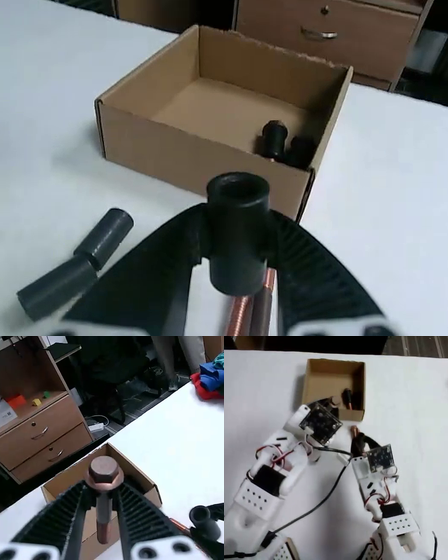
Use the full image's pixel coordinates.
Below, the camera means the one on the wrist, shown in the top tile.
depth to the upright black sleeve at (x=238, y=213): 4.6 in.
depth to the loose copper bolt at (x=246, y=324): 8.0 in.
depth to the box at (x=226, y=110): 14.1 in.
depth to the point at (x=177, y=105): 14.1 in.
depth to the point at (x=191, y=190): 11.0 in.
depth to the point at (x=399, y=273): 9.5 in.
